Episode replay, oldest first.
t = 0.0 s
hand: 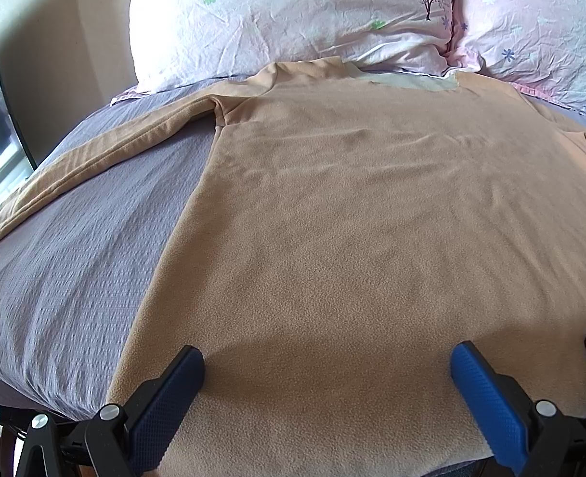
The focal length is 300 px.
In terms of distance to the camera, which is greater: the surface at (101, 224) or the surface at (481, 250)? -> Of the surface at (101, 224) and the surface at (481, 250), the more remote from the camera is the surface at (101, 224).
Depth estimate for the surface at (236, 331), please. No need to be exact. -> From the lens, the surface at (236, 331) is about 5 inches away.
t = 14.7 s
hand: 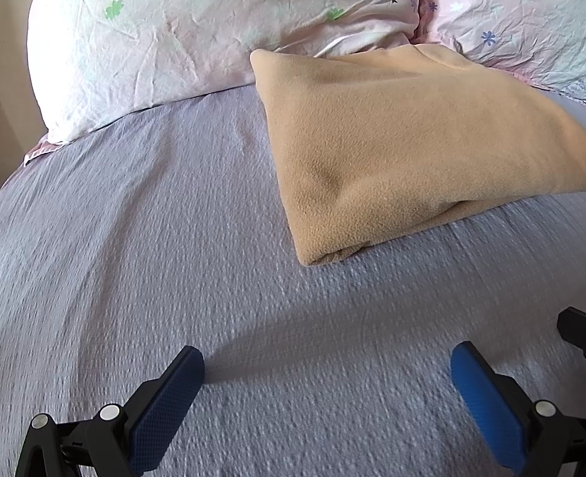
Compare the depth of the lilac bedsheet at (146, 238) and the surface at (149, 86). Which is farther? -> Of the lilac bedsheet at (146, 238) and the surface at (149, 86), the one with the larger depth is the surface at (149, 86).
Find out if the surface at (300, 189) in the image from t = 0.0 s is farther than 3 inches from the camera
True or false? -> true
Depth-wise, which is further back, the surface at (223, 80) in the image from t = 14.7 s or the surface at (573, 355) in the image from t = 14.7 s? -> Of the surface at (223, 80) in the image from t = 14.7 s and the surface at (573, 355) in the image from t = 14.7 s, the one sitting further away is the surface at (223, 80) in the image from t = 14.7 s.
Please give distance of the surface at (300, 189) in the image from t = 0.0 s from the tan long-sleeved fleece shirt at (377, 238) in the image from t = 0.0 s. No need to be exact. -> The direct distance between the surface at (300, 189) in the image from t = 0.0 s and the tan long-sleeved fleece shirt at (377, 238) in the image from t = 0.0 s works out to 2 inches.
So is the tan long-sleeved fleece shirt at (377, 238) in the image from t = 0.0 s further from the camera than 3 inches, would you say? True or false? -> true
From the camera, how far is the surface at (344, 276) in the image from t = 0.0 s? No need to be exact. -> The depth at the surface at (344, 276) in the image from t = 0.0 s is 5 inches.
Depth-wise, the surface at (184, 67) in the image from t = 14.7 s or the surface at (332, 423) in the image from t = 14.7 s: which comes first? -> Comparing the surface at (184, 67) in the image from t = 14.7 s with the surface at (332, 423) in the image from t = 14.7 s, the nearer to the camera is the surface at (332, 423) in the image from t = 14.7 s.
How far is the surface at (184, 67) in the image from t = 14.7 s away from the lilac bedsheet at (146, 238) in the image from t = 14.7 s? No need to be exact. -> Taking depth into account, the surface at (184, 67) in the image from t = 14.7 s and the lilac bedsheet at (146, 238) in the image from t = 14.7 s are 9 inches apart.
